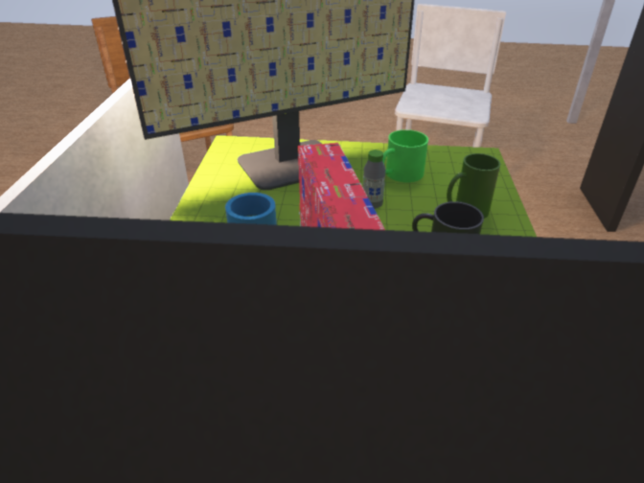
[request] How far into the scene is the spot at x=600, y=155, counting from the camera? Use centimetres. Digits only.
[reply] 248.9
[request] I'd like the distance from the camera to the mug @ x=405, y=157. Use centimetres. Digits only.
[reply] 110.8
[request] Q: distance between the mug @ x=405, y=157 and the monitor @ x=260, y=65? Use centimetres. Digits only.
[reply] 35.9
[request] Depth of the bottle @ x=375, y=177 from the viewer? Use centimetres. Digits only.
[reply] 101.6
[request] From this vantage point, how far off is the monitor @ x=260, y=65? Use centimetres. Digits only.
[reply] 103.8
